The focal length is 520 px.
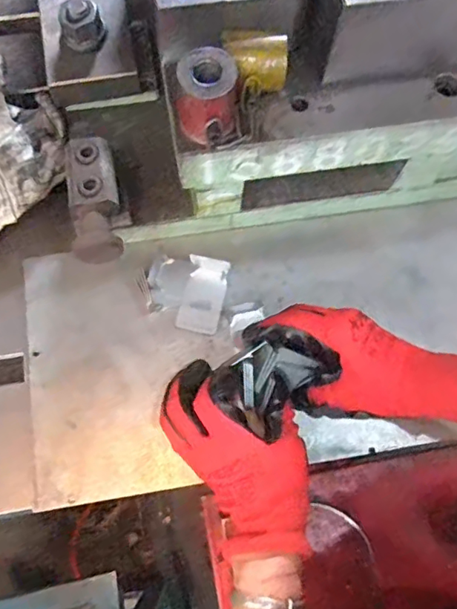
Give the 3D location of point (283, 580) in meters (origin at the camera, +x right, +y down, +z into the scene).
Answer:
(0.037, 0.187, 0.352)

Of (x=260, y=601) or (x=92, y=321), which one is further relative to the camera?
(x=92, y=321)

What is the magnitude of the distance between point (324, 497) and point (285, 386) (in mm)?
160

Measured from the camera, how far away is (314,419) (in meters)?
0.441

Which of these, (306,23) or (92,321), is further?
(92,321)

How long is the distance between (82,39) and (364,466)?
0.480 metres

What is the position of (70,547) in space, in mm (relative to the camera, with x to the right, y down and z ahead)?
(-380, 583, 1243)

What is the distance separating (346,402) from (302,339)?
0.056m

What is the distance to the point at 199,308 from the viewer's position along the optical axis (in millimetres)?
460

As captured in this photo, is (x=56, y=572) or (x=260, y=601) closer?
(x=260, y=601)

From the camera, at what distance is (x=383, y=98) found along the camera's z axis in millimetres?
389

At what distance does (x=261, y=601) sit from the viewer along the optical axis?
13.61 inches

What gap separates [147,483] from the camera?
424 millimetres

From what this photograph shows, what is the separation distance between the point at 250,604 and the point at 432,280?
12.43 inches

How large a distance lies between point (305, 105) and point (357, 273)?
0.535 feet

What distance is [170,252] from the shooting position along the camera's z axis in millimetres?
471

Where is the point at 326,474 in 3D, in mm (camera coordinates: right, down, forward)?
(100, 173, 530)

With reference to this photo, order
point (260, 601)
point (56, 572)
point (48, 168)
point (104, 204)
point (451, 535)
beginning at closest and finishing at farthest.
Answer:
point (260, 601), point (104, 204), point (48, 168), point (451, 535), point (56, 572)

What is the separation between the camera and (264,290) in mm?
468

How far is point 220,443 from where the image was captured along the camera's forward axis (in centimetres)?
36.7

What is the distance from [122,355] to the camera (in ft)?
1.469

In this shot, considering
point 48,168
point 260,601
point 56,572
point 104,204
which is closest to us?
point 260,601

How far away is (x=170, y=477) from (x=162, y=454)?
0.019 meters
